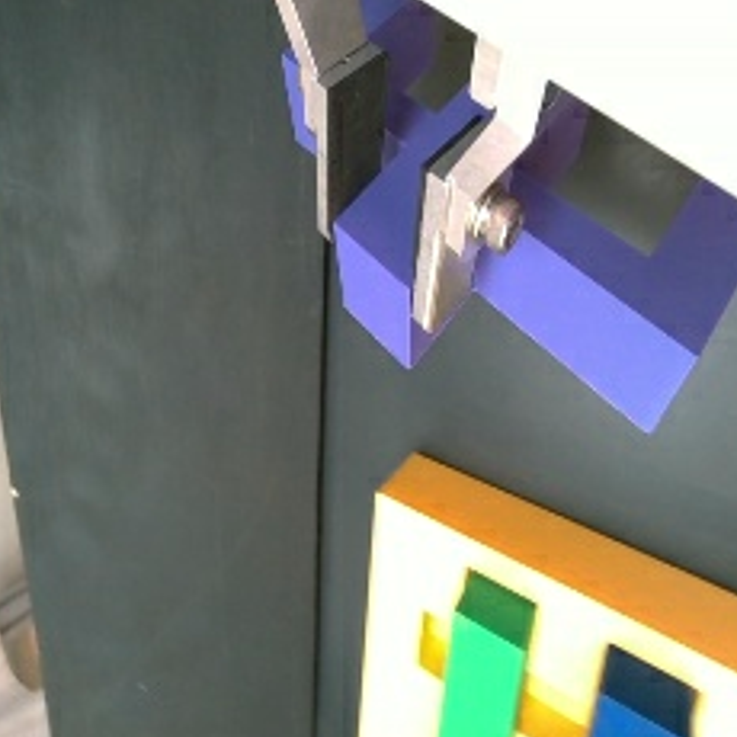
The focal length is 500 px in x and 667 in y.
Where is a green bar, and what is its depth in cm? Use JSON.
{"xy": [491, 626], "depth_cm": 24.9}
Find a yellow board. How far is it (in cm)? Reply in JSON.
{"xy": [434, 523], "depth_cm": 28.4}
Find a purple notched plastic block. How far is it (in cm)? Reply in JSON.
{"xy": [629, 325], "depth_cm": 13.9}
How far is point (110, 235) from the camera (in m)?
0.302
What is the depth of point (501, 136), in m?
0.111
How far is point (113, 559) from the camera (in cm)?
35.4
